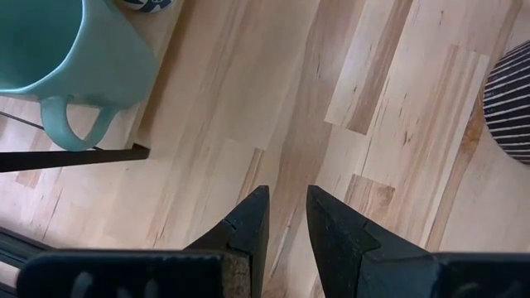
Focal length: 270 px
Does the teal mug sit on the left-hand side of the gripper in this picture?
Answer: yes
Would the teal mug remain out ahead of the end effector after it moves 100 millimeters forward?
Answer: no
